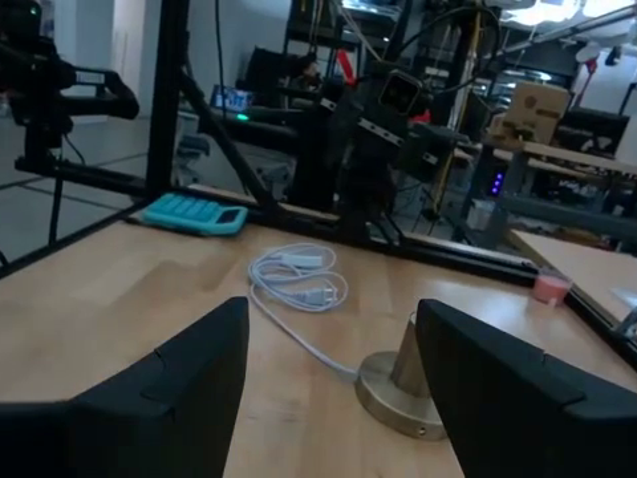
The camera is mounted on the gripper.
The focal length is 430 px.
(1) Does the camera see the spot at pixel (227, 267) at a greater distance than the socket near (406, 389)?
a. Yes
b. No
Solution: a. Yes
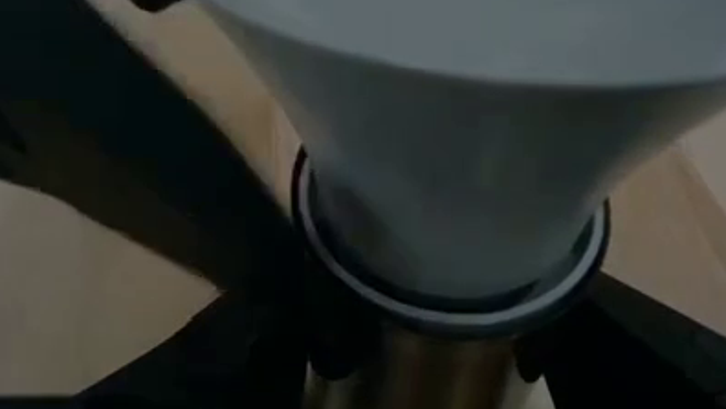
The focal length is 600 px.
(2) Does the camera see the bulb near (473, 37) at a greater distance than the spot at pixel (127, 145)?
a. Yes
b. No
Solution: b. No
